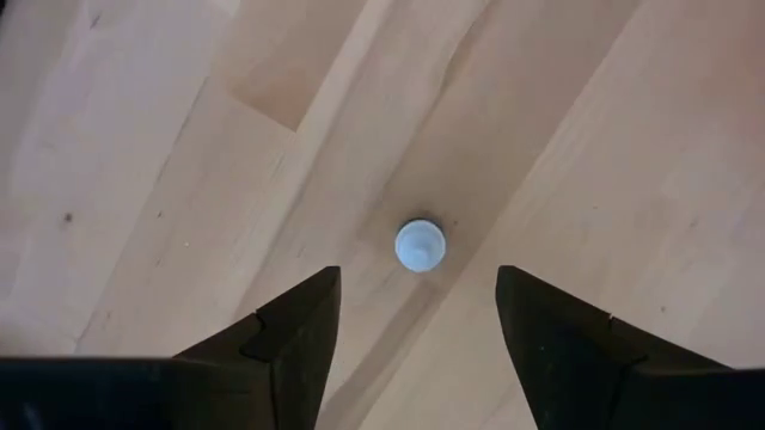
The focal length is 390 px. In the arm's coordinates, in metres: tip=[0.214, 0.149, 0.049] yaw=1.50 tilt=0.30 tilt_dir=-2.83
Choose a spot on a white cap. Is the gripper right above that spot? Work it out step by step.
White cap: pixel (420, 244)
Where the gripper would land: (424, 262)
Error right in the image ≈ -0.001 m
Error up in the image ≈ 0.007 m
Image right, in the arm's axes = (cos(yaw), sin(yaw)) = (cos(1.50), sin(1.50)) = (0.071, 0.997)
Image up, in the arm's axes = (-sin(yaw), cos(yaw)) = (-0.997, 0.071)
Move = error right · image right + error up · image up = -0.001 · (0.071, 0.997) + 0.007 · (-0.997, 0.071) = (-0.007, -0.001) m
Goal = tip + move = (0.214, 0.149) + (-0.007, -0.001) = (0.207, 0.148) m
Distance to move = √((-0.007)² + (-0.001)²) = 0.007 m
Lined up (within 0.02 m)? 0.007 < 0.02, so yes
